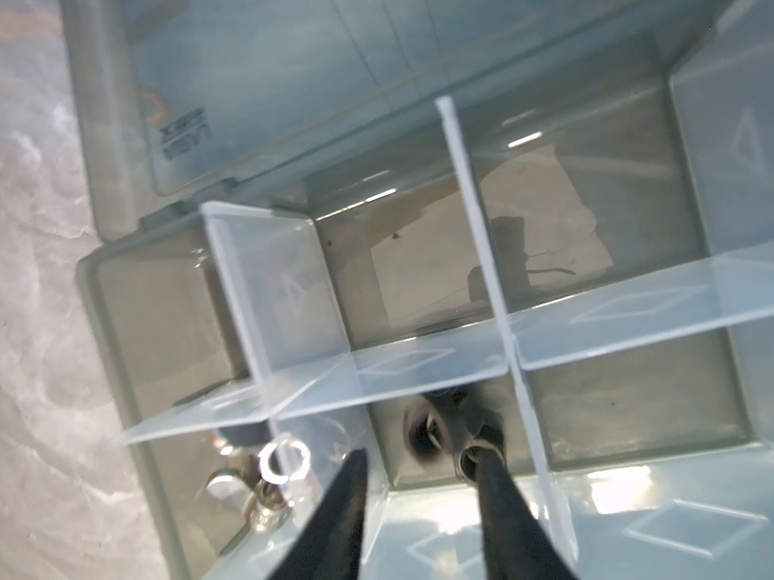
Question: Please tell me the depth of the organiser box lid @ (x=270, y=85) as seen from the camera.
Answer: 0.148 meters

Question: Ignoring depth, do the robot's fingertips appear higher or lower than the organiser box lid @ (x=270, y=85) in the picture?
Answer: lower

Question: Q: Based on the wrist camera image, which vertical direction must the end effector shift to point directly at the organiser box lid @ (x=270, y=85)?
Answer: up

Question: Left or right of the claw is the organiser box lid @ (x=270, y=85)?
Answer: left

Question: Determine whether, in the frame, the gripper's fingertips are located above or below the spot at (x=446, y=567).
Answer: above

